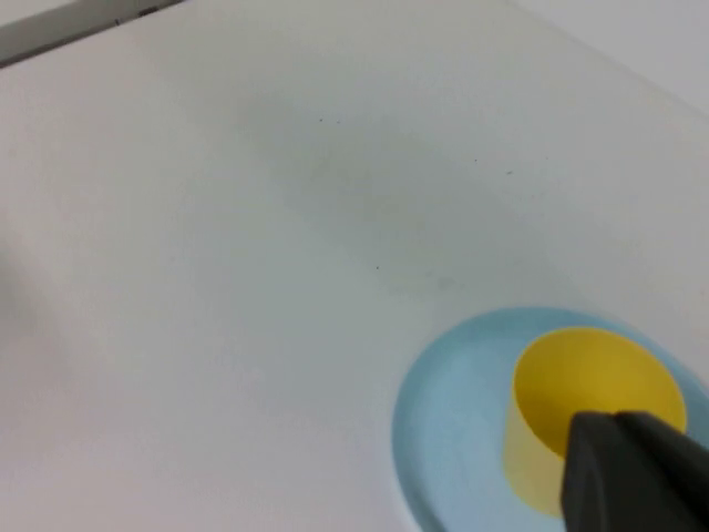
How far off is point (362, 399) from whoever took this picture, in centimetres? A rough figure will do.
Approx. 38 cm.
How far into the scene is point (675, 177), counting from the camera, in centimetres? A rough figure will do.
Approx. 49 cm.
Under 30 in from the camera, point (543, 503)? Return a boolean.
True
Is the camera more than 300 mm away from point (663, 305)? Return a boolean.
True
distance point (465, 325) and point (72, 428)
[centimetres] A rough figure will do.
Approx. 24 cm.
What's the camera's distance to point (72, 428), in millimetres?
Approx. 376 mm.
